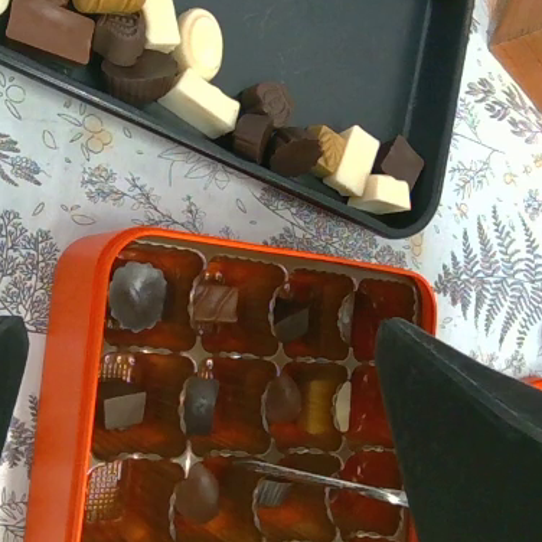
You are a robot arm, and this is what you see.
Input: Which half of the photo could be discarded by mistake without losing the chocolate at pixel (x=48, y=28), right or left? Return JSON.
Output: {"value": "right"}
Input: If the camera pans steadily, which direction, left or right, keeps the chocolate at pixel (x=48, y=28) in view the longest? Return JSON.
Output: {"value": "left"}
